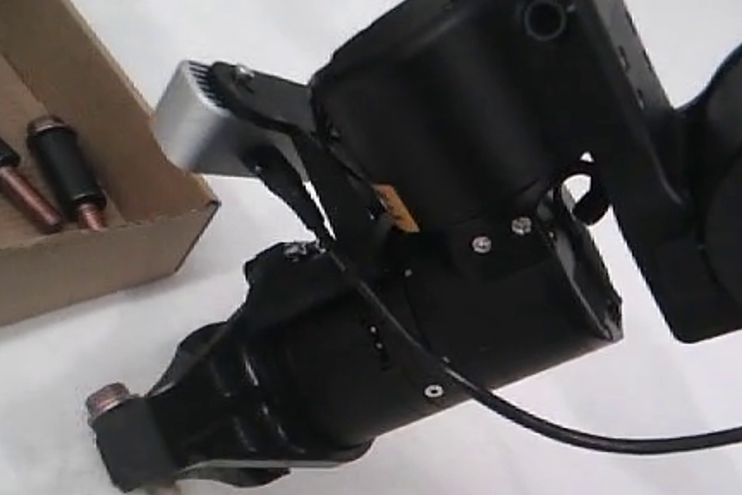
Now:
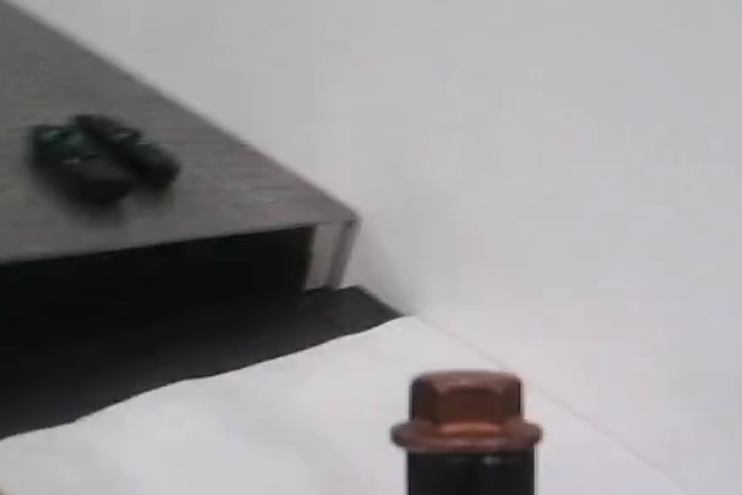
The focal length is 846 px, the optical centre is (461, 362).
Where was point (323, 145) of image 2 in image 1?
out of view
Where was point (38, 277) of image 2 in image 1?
out of view
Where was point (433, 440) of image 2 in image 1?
moved
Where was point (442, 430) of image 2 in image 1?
moved
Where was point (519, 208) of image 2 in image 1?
out of view
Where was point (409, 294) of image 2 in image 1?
out of view
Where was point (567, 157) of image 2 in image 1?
out of view
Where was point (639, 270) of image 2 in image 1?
out of view
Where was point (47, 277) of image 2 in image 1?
out of view
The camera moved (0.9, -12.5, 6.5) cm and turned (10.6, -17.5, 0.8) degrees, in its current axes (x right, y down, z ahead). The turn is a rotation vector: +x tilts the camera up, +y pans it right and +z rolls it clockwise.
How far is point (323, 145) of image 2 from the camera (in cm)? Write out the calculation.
Same point in image 1: out of view, so can't triangulate
Depth by eye ≈ 63.0 cm
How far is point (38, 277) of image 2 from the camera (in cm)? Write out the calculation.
Same point in image 1: out of view, so can't triangulate
Depth by eye ≈ 43.2 cm
